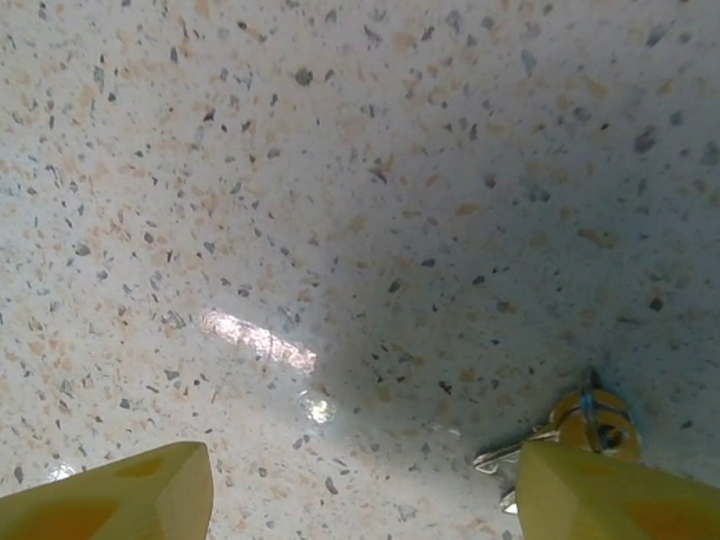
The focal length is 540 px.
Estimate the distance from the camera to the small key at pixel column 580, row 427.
About 9.8 cm
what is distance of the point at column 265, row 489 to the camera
About 12.5 cm
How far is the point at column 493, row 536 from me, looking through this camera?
About 10.9 cm
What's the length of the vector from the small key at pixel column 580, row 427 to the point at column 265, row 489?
About 7.1 cm
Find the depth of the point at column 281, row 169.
About 11.1 cm
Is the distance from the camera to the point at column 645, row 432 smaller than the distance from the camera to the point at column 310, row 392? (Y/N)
Y
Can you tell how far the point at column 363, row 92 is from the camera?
About 10.3 cm
